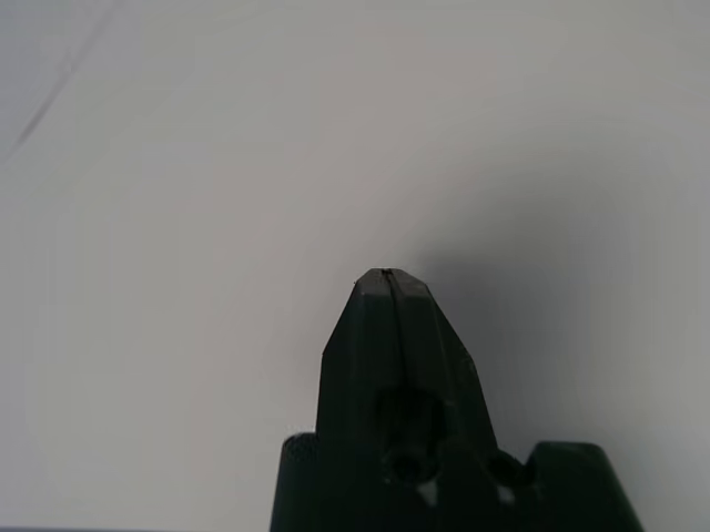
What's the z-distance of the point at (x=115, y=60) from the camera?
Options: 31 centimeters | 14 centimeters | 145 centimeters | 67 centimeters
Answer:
31 centimeters
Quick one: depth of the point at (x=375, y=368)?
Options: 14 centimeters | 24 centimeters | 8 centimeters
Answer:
8 centimeters
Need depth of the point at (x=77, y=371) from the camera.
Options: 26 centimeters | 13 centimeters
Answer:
26 centimeters
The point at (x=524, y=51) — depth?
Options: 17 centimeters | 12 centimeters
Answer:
17 centimeters
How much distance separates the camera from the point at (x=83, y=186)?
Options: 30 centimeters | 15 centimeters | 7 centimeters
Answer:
30 centimeters
